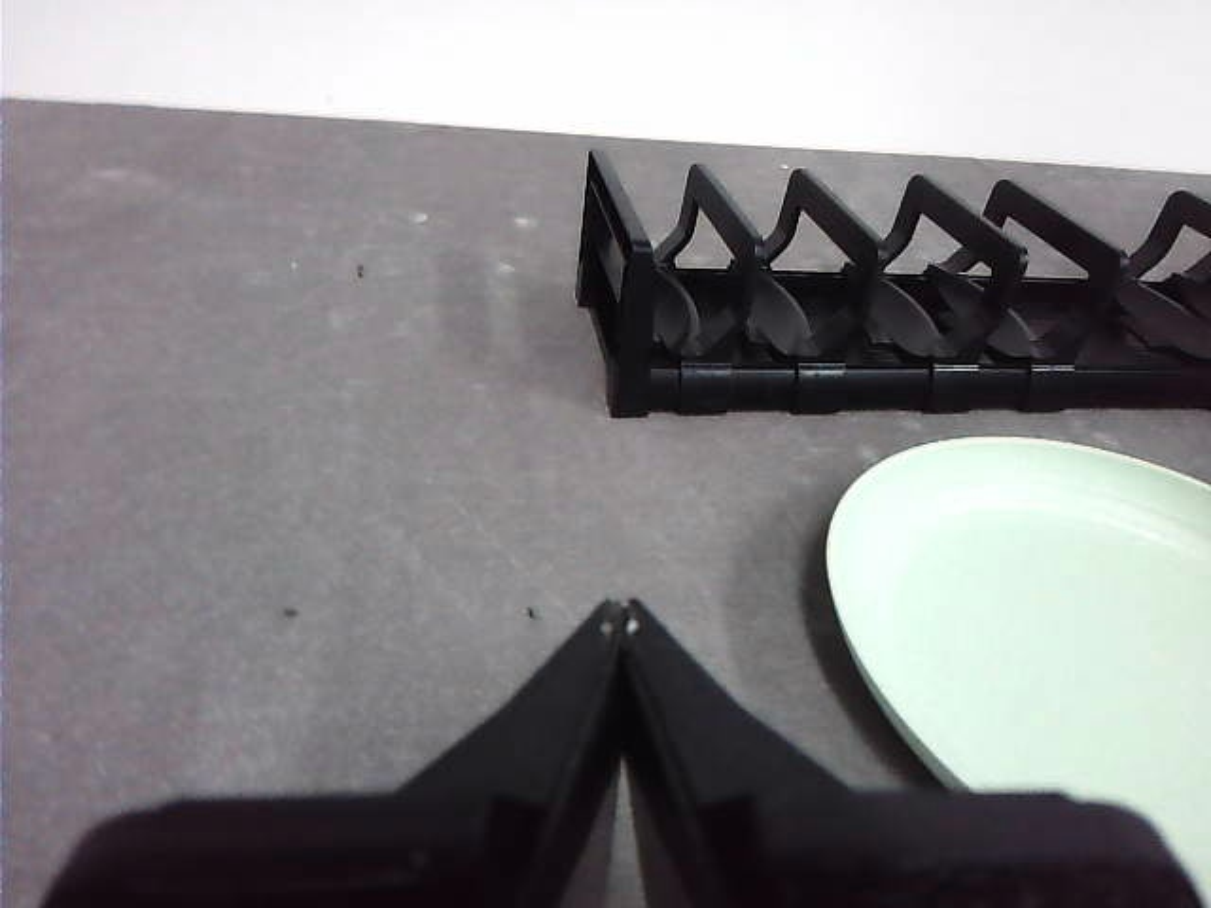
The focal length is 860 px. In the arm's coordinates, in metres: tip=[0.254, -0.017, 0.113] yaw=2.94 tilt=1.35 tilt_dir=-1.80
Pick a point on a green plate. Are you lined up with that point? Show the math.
Green plate: at (1041, 627)
Where the gripper would land, going straight down: below the picture
Gap right in the picture ≈ 0.154 m
Gap up in the picture ≈ 0.115 m
Picture right, in the arm's axes = (cos(yaw), sin(yaw)) = (cos(2.94), sin(2.94)) = (-0.980, 0.200)
Picture up, in the arm's axes = (-sin(yaw), cos(yaw)) = (-0.200, -0.980)
Move = gap right × picture right + gap up × picture up = 0.154 × (-0.980, 0.200) + 0.115 × (-0.200, -0.980) = (-0.174, -0.082) m
Target = tip + move = (0.254, -0.017) + (-0.174, -0.082) = (0.080, -0.099) m
Distance to move = √((-0.174)² + (-0.082)²) = 0.192 m
Lined up (within 0.02 m)? 0.192 ≥ 0.02, so no
